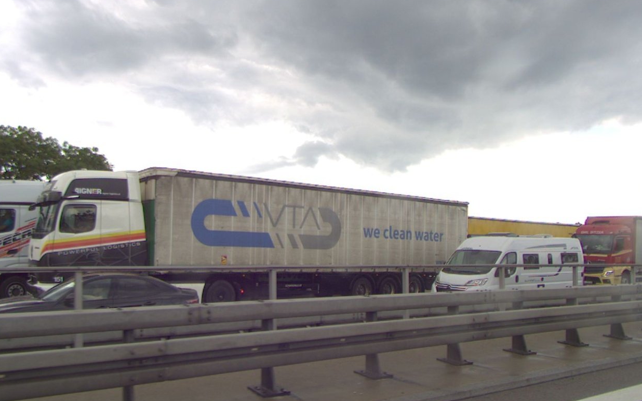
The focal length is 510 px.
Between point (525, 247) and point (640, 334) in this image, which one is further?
point (525, 247)

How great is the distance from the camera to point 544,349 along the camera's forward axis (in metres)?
6.88

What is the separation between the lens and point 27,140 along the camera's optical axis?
47157mm

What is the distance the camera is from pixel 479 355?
634cm

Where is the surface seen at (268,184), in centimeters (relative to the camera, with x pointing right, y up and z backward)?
(-169, 48, -1615)

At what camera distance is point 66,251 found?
12.3m

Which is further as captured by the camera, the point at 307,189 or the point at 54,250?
the point at 307,189

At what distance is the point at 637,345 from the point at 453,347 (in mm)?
3224

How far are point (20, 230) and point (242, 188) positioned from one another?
703 cm

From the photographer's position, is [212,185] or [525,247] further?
[525,247]

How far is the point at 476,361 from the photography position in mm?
6088

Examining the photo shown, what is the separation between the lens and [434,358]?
19.9 ft

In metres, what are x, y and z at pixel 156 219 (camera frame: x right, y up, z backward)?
(-4.60, -0.50, -13.88)

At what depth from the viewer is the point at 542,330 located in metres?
8.24

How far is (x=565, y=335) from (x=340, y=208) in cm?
1067

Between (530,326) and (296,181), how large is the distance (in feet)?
34.7

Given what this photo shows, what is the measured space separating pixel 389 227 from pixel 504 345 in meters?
12.4

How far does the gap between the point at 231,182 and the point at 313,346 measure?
11105 millimetres

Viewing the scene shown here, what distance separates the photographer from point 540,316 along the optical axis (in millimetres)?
7056

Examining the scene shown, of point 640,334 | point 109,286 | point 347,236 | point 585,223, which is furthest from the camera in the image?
point 585,223

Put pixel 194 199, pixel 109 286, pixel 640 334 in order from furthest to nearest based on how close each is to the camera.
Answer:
pixel 194 199
pixel 109 286
pixel 640 334

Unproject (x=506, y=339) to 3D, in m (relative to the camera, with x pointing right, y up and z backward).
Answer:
(2.49, -1.82, -7.18)

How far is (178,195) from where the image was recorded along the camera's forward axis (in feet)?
46.6
